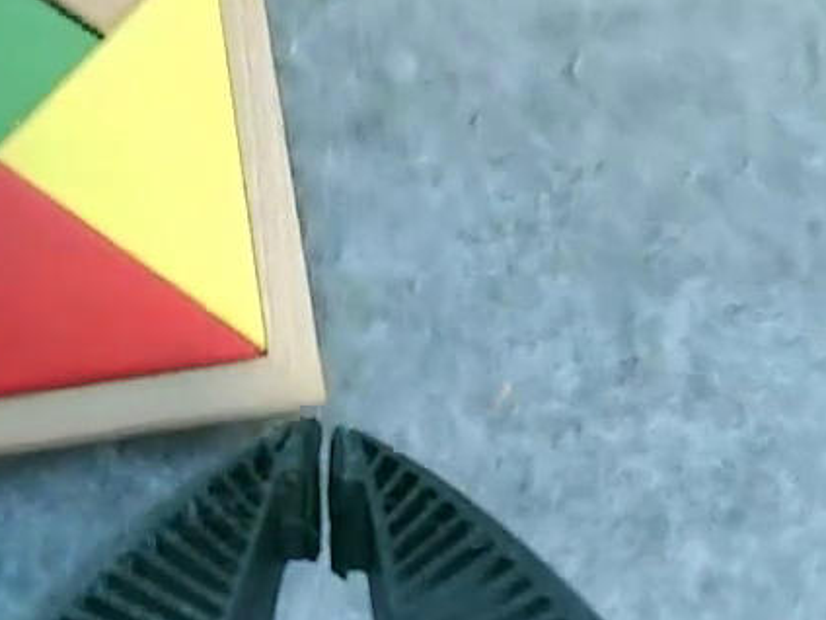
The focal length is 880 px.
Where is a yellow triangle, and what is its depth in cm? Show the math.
Pixel: (131, 145)
Edges: (22, 175), (239, 145)
Size in the image = sqrt((239 - 22)^2 + (175 - 145)^2) = 219 px
Real size ≈ 4.3 cm
Distance from the camera = focal length * real size / size in the image = 880 * 4.3 / 219 = 17.3 cm
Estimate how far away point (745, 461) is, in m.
0.18
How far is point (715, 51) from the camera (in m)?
0.21
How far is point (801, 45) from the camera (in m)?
0.21
